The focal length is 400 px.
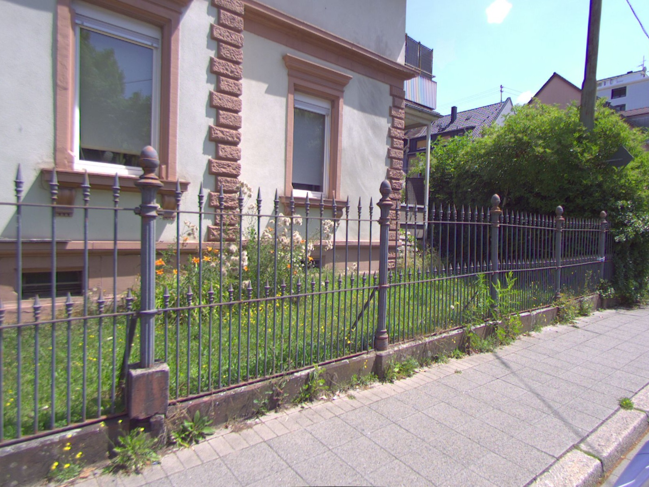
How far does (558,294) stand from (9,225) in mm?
8345

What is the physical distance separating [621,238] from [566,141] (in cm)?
218

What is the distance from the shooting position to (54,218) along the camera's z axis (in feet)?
15.7

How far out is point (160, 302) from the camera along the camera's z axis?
4842 mm

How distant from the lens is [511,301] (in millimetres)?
6165

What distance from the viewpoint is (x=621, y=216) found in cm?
784

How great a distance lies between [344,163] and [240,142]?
2362 mm

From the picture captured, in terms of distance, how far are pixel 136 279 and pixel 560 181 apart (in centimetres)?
847

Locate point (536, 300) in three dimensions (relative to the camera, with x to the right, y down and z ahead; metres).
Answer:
(3.17, 0.83, 5.93)

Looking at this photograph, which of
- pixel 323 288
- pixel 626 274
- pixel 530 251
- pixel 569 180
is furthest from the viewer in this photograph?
pixel 530 251

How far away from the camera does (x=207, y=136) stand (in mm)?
5886

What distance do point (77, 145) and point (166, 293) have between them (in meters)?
2.08

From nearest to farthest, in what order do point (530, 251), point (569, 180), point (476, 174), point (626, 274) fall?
1. point (626, 274)
2. point (569, 180)
3. point (530, 251)
4. point (476, 174)

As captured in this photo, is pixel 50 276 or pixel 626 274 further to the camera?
pixel 626 274

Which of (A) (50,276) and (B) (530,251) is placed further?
(B) (530,251)

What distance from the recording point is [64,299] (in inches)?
192

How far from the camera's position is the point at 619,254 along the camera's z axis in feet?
26.4

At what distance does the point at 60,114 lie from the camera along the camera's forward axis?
4767 millimetres

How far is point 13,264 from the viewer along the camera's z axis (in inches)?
181

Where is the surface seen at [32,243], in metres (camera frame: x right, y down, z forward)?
(-3.25, 0.00, 4.61)

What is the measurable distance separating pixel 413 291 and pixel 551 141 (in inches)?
196

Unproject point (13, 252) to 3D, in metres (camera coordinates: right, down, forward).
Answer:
(-3.42, 0.09, 4.58)

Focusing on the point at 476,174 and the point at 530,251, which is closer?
the point at 530,251
